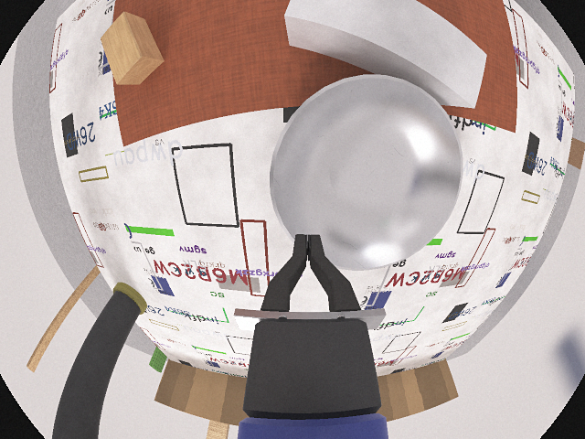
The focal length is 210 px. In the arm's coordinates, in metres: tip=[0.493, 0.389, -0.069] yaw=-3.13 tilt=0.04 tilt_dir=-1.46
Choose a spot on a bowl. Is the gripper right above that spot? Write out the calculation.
Bowl: pixel (366, 171)
Spot straight below the gripper: (306, 230)
Gap right in the image ~ 0.061 m
Gap up in the image ~ 0.055 m
Image right, in the arm's axes = (cos(yaw), sin(yaw)) = (cos(-3.13), sin(-3.13)) = (-1.000, -0.012)
Image up, in the arm's axes = (-sin(yaw), cos(yaw)) = (0.012, -1.000)
Move = gap right * image right + gap up * image up = 0.061 * (-1.000, -0.012) + 0.055 * (0.012, -1.000) = (-0.060, -0.056) m
Goal = tip + move = (0.493, 0.389) + (-0.060, -0.056) = (0.433, 0.333) m
Length of the move = sqrt((-0.060)**2 + (-0.056)**2) = 0.082 m
Lined up (within 0.02 m)? 0.082 >= 0.02, so no
